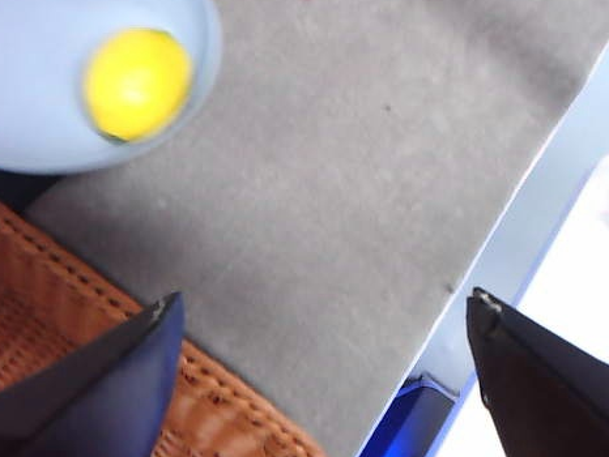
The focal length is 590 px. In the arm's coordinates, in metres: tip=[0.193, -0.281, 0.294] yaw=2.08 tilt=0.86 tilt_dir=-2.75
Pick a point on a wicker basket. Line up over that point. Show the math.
Wicker basket: at (18, 321)
Where the gripper would land: (273, 428)
Offset right in the image: about -0.162 m
Offset up in the image: about 0.067 m
Image right, in the arm's axes = (cos(yaw), sin(yaw)) = (cos(2.08), sin(2.08)) = (-0.487, 0.873)
Image up, in the arm's axes = (-sin(yaw), cos(yaw)) = (-0.873, -0.487)
Move = offset right * image right + offset up * image up = -0.162 * (-0.487, 0.873) + 0.067 * (-0.873, -0.487) = (0.020, -0.174) m
Goal = tip + move = (0.193, -0.281) + (0.020, -0.174) = (0.213, -0.455) m
Distance to move = sqrt(0.020^2 + (-0.174)^2) = 0.175 m
Lined up before the move (within 0.02 m)? 0.175 >= 0.02, so no
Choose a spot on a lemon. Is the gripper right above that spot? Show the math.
Lemon: at (136, 84)
Where the gripper would land: (273, 428)
Offset right in the image: about -0.105 m
Offset up in the image: about 0.225 m
Image right, in the arm's axes = (cos(yaw), sin(yaw)) = (cos(2.08), sin(2.08)) = (-0.487, 0.873)
Image up, in the arm's axes = (-sin(yaw), cos(yaw)) = (-0.873, -0.487)
Move = offset right * image right + offset up * image up = -0.105 * (-0.487, 0.873) + 0.225 * (-0.873, -0.487) = (-0.145, -0.201) m
Goal = tip + move = (0.193, -0.281) + (-0.145, -0.201) = (0.048, -0.482) m
Distance to move = sqrt((-0.145)^2 + (-0.201)^2) = 0.248 m
Lined up (within 0.02 m)? 0.248 >= 0.02, so no
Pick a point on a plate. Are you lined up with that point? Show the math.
Plate: at (5, 21)
Where the gripper would land: (273, 428)
Offset right in the image: about -0.219 m
Offset up in the image: about 0.300 m
Image right, in the arm's axes = (cos(yaw), sin(yaw)) = (cos(2.08), sin(2.08)) = (-0.487, 0.873)
Image up, in the arm's axes = (-sin(yaw), cos(yaw)) = (-0.873, -0.487)
Move = offset right * image right + offset up * image up = -0.219 * (-0.487, 0.873) + 0.300 * (-0.873, -0.487) = (-0.155, -0.337) m
Goal = tip + move = (0.193, -0.281) + (-0.155, -0.337) = (0.038, -0.618) m
Distance to move = sqrt((-0.155)^2 + (-0.337)^2) = 0.371 m
Lined up (within 0.02 m)? 0.371 >= 0.02, so no
